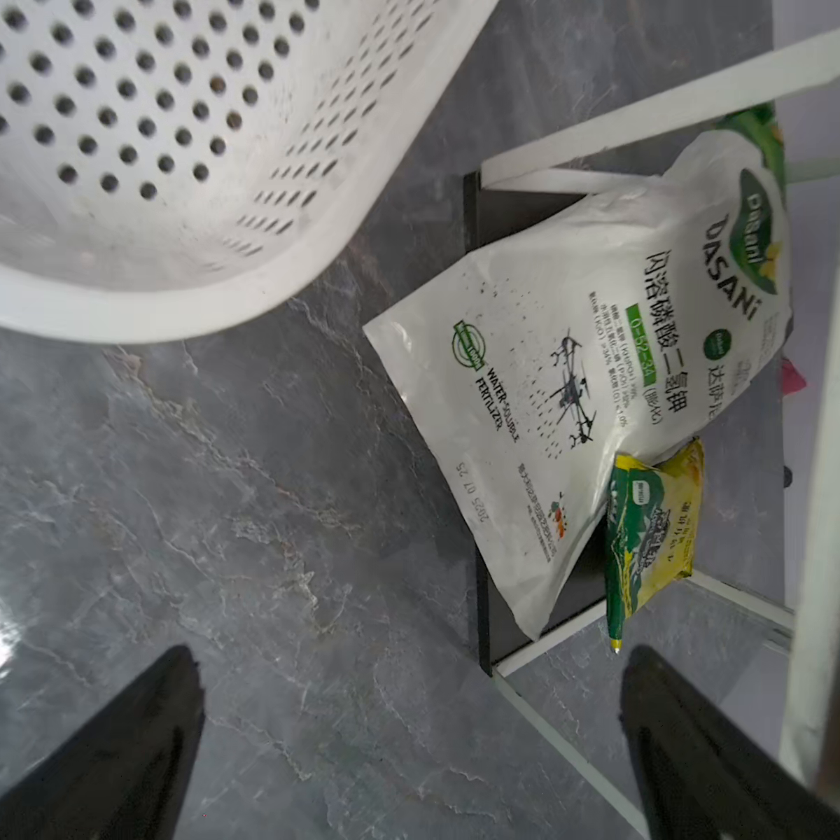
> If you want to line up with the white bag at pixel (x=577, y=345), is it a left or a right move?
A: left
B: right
B
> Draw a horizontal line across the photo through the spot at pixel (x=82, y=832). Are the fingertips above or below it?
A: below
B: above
B
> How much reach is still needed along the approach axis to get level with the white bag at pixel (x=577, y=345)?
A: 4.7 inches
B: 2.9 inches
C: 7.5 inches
C
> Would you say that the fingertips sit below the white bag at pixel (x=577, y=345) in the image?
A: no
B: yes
B
